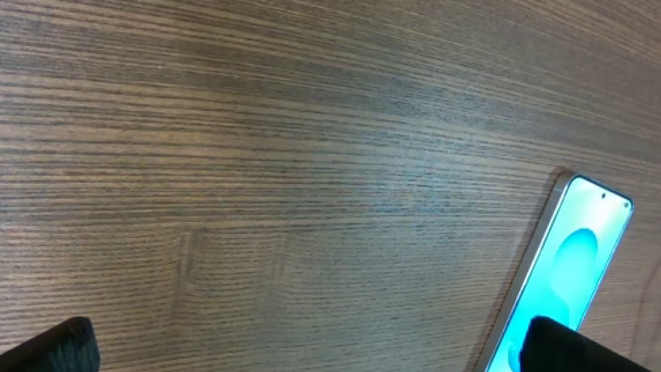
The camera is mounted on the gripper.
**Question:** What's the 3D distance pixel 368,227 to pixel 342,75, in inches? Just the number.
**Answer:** 2.5

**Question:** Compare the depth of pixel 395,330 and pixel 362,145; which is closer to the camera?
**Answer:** pixel 362,145

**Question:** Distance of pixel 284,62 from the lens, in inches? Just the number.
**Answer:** 5.9

